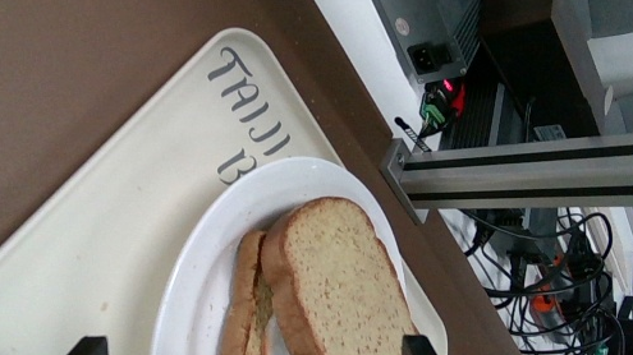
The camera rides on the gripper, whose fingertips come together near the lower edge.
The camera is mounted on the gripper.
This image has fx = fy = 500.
[INFO] the white plate at (x=197, y=294) separation from fingertips: 4.6 inches
